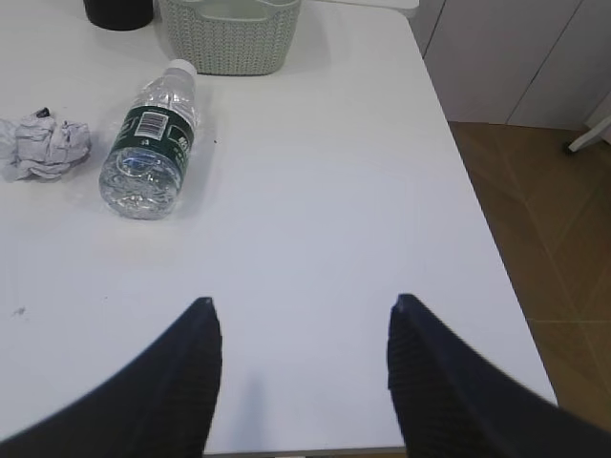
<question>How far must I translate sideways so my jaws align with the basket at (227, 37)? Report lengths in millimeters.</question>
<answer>left: 71</answer>
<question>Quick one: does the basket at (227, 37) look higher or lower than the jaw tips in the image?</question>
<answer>Higher.</answer>
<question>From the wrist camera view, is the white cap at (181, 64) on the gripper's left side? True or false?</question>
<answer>True.</answer>
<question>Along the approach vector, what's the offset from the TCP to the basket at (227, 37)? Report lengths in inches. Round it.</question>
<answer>17</answer>
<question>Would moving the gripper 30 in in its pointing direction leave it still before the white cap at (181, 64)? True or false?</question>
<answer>False.</answer>
